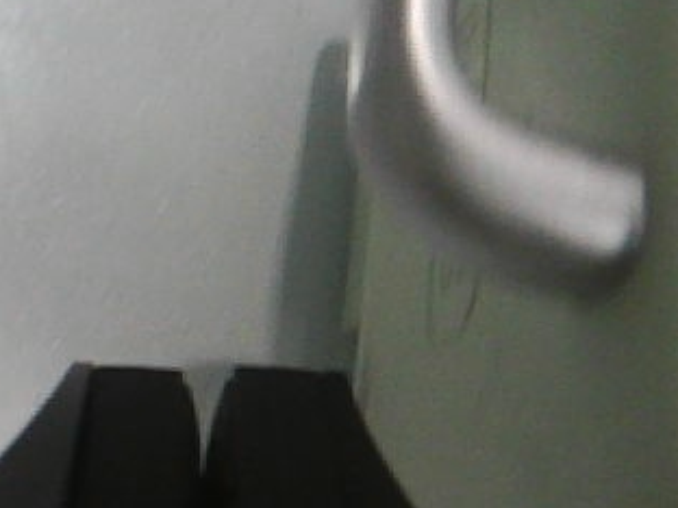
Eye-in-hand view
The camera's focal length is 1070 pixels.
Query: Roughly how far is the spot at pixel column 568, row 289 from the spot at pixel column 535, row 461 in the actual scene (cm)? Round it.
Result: They're about 3 centimeters apart.
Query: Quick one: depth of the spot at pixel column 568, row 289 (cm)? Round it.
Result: Its depth is about 16 centimeters.
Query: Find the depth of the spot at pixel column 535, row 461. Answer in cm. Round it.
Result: The camera is 17 centimeters from the spot at pixel column 535, row 461.
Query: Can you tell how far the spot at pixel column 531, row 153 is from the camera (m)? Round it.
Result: Depth: 0.15 meters.
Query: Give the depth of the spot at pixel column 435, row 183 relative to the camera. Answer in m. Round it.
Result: Looks like 0.14 meters.
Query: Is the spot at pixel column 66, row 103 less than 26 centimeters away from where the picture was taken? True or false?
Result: False.
